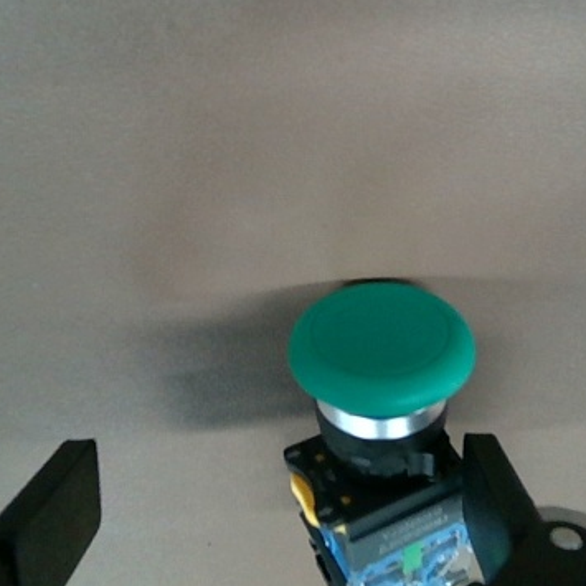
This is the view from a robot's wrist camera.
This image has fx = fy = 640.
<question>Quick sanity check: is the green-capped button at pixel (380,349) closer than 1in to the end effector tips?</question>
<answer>no</answer>
